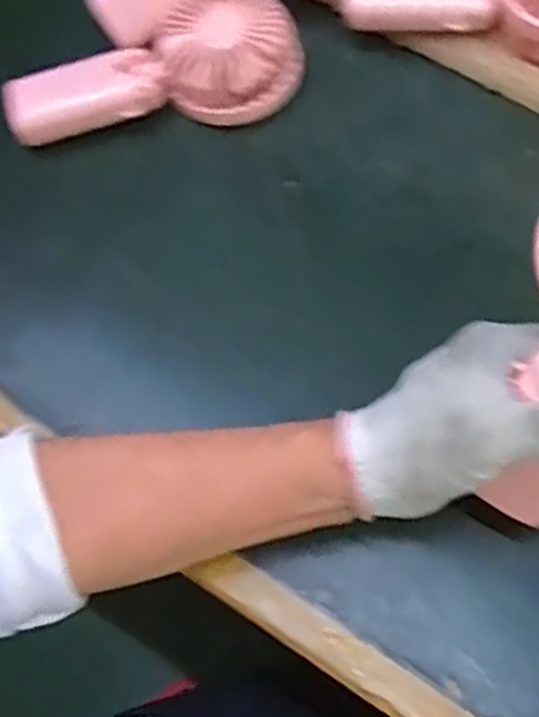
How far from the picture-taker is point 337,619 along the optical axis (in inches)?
15.40

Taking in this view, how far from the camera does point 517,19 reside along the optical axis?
0.480 metres

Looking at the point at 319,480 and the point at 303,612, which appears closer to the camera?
the point at 319,480

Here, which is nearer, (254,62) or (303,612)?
(303,612)

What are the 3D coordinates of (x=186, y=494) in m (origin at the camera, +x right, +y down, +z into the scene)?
(-0.037, 0.062, 0.367)

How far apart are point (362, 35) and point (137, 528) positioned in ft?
1.191

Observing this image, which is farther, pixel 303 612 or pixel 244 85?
pixel 244 85

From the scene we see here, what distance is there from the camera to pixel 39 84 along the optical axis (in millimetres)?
508

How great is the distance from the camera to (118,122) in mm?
518

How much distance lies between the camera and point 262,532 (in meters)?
0.375

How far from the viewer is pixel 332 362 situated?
2.008 ft

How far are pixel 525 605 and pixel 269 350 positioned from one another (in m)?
0.294

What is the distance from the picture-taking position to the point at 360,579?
15.70 inches

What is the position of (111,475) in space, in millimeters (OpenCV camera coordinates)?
(-72, 53, 373)

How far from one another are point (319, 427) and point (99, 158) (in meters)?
0.279

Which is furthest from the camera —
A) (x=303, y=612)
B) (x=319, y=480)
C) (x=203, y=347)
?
(x=203, y=347)

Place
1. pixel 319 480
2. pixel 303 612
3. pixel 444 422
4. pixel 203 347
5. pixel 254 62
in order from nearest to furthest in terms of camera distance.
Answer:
1. pixel 444 422
2. pixel 319 480
3. pixel 303 612
4. pixel 254 62
5. pixel 203 347

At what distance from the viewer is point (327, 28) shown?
0.532 meters

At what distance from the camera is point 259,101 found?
0.507m

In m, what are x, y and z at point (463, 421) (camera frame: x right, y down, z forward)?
(0.079, 0.025, 0.316)

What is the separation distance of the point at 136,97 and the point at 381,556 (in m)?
0.320

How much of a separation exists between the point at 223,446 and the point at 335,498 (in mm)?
57
